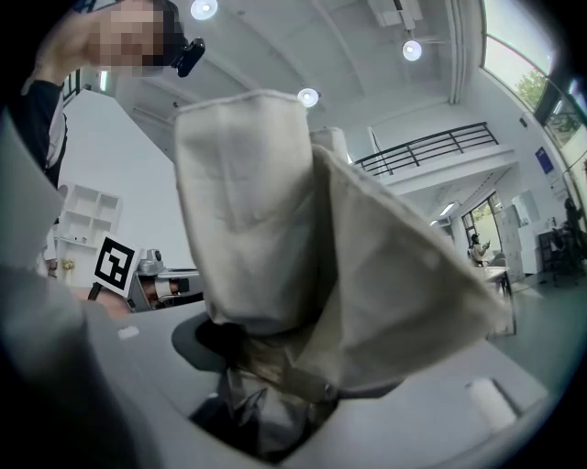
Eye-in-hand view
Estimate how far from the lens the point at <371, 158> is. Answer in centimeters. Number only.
324.8

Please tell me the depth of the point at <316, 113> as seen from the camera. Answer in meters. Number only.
3.677

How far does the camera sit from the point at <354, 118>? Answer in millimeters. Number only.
3444

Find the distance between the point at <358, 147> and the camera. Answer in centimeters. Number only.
416.7

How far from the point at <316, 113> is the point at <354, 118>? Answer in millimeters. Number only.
1220

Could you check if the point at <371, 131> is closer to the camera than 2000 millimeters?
no

